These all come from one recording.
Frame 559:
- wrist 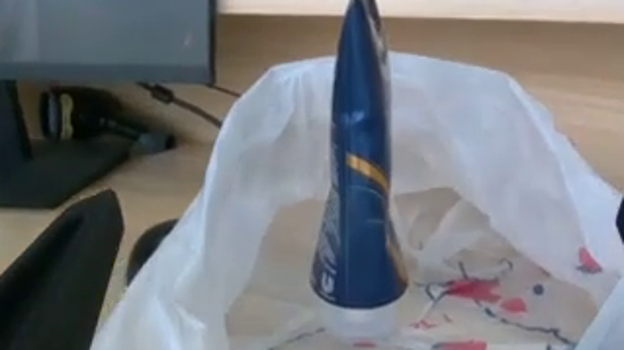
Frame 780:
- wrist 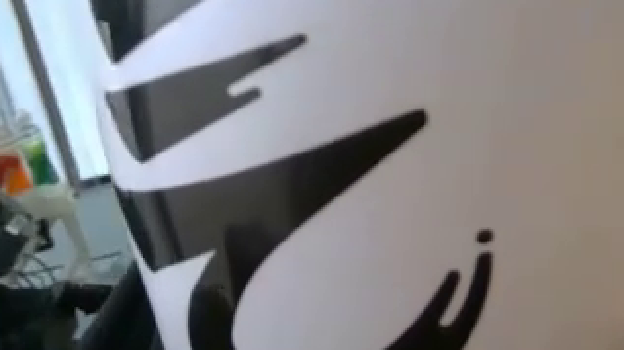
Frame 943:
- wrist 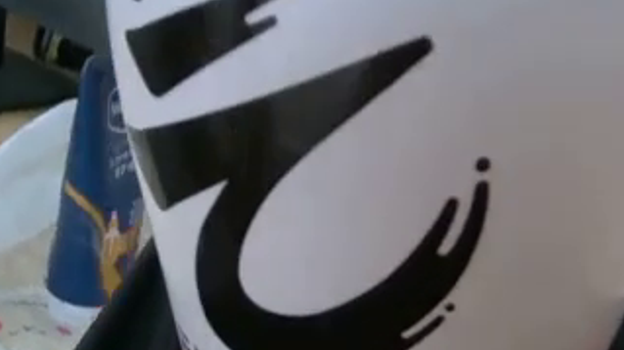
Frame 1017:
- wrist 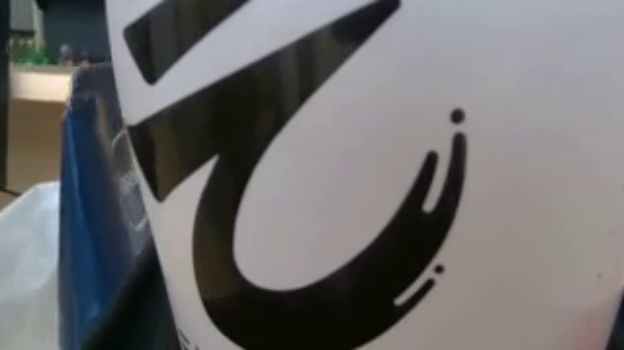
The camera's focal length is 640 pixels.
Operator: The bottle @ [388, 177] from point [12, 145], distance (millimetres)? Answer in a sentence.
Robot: Point [12, 145] lies at a distance from the bottle @ [388, 177] of about 482 mm.
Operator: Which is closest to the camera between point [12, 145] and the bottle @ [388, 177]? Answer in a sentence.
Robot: In the depth comparison of point [12, 145] and the bottle @ [388, 177], the closer one is the bottle @ [388, 177].
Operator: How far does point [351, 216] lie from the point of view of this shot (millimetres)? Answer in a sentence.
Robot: Seen from the camera, point [351, 216] lies at a depth of 62 mm.
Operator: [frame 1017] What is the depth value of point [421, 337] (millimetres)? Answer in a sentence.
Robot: The z-distance from the camera to point [421, 337] is 66 mm.
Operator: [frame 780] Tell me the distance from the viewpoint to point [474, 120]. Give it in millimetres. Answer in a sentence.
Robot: Measured from the camera, point [474, 120] is 54 mm away.
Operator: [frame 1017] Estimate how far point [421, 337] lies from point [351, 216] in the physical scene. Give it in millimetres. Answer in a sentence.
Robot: Point [421, 337] lies at a distance from point [351, 216] of about 16 mm.
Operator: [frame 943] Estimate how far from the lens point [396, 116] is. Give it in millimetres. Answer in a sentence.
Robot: Measured from the camera, point [396, 116] is 56 mm away.
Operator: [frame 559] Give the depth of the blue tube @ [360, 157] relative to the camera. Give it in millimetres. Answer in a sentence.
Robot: The estimated depth of the blue tube @ [360, 157] from the camera is 316 mm.
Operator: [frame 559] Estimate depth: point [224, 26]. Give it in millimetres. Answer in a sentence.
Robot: Point [224, 26] lies at roughly 666 mm from the camera.
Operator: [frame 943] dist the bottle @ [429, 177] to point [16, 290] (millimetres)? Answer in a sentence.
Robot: A straight line from the bottle @ [429, 177] to point [16, 290] would be 460 mm long.
